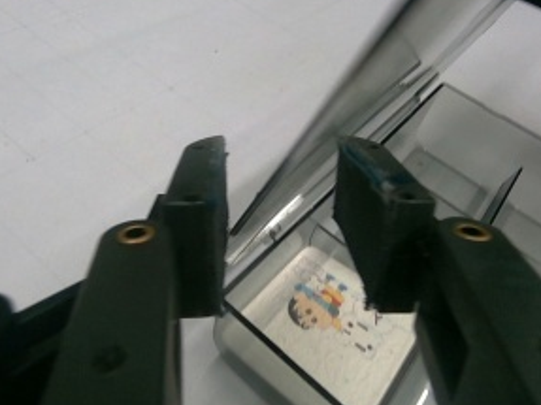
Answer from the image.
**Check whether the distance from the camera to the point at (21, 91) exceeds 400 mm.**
no

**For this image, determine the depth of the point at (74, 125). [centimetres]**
22 cm

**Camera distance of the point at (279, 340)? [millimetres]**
150 mm

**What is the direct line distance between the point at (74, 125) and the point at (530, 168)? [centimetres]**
25 cm

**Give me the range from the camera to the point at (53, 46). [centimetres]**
25 cm

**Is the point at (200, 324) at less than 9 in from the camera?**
yes

